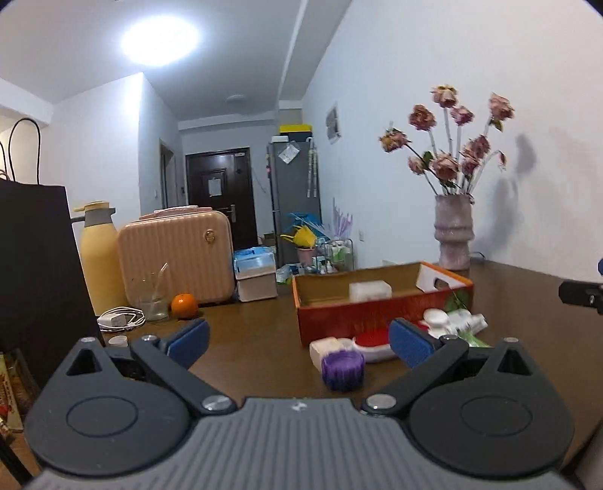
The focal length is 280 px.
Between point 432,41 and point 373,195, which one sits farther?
point 373,195

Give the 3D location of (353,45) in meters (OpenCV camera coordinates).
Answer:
(0.400, -1.564, 1.690)

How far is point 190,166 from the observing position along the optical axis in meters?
4.626

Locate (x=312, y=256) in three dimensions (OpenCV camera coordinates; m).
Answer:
(0.116, 0.053, 2.829)

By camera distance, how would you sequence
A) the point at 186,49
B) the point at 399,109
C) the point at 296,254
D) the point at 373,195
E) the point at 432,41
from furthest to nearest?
the point at 296,254
the point at 186,49
the point at 373,195
the point at 399,109
the point at 432,41

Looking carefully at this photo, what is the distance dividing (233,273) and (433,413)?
0.669 meters

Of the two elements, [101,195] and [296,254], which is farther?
[296,254]

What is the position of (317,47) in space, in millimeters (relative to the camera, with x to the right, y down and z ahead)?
(170, -2008, 2241)

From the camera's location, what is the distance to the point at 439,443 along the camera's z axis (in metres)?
0.042

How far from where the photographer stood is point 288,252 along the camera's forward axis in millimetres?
3402

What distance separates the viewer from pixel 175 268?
2.128ft

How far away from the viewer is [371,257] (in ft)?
6.773

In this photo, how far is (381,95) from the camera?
1492 mm

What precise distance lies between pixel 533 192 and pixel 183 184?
4.912 m

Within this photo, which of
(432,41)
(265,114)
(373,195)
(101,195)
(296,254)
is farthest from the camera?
(265,114)

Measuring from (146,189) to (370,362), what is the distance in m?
3.099

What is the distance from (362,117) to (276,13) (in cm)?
127.7

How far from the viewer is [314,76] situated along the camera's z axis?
2829 mm

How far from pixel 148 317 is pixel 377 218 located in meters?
1.612

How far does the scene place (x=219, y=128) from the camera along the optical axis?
4.595 metres

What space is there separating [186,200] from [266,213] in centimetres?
146.3

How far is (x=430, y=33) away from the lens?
0.884m
